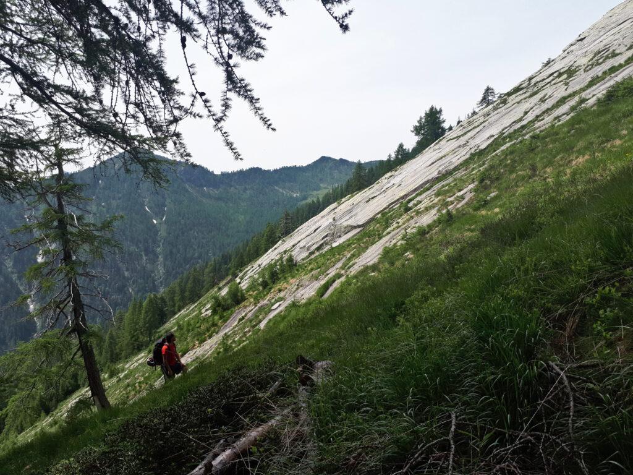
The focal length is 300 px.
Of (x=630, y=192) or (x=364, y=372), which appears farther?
(x=630, y=192)

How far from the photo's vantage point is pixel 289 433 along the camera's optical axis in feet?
8.73

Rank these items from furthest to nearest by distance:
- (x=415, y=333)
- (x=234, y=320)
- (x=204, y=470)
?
(x=234, y=320), (x=415, y=333), (x=204, y=470)

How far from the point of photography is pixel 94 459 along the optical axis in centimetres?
349

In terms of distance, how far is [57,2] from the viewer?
3.37m

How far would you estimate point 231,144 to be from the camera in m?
3.76

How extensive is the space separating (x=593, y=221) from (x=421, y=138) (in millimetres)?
62178

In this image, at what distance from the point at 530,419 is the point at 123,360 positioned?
189 ft

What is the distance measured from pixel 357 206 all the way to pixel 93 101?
90.4 feet

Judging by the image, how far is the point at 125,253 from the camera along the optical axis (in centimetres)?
1181

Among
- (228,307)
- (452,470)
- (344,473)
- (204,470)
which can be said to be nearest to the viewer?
(452,470)

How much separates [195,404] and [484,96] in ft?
251

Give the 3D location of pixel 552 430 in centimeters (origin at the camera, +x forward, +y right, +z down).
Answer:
(167, 131, 107)

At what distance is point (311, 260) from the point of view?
22625mm

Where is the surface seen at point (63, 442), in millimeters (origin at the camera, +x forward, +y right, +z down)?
(7055, -5950, 4816)

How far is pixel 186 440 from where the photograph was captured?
3.24 m

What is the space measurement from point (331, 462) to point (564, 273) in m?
3.00

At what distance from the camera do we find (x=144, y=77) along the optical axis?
360 cm

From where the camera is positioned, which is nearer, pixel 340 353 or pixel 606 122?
pixel 340 353

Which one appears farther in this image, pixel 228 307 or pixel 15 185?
pixel 228 307

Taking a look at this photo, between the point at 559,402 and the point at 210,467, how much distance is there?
2.77m

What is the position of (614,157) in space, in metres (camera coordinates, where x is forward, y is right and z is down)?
(8.52, 8.44, -2.27)

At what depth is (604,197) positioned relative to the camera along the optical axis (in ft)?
14.4
